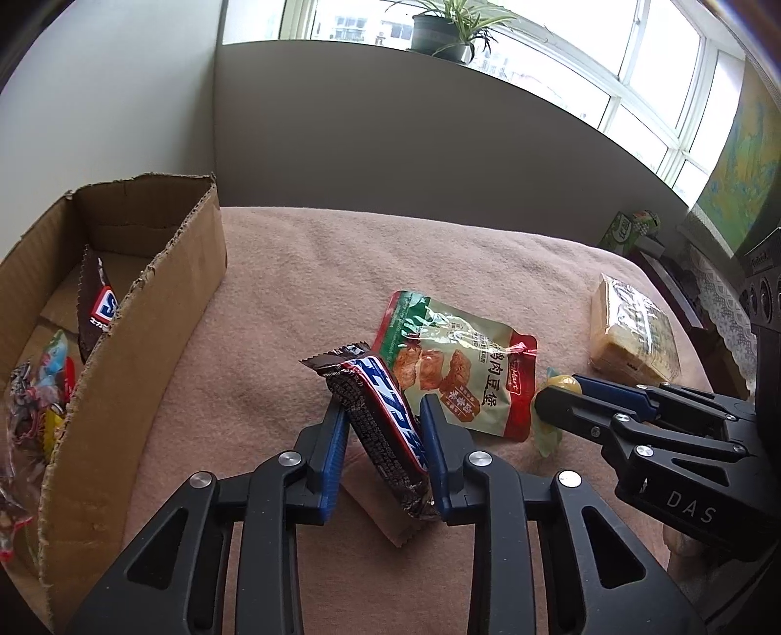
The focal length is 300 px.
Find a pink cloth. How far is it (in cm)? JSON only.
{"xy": [303, 273], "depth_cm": 18.9}
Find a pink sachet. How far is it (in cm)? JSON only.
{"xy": [385, 523], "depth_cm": 10.5}
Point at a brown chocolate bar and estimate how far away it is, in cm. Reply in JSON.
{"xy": [378, 415], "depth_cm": 10.3}
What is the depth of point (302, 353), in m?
0.152
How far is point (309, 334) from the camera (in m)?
0.160
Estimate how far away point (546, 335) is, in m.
0.196
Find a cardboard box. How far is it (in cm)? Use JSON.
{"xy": [146, 312], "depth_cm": 8.9}
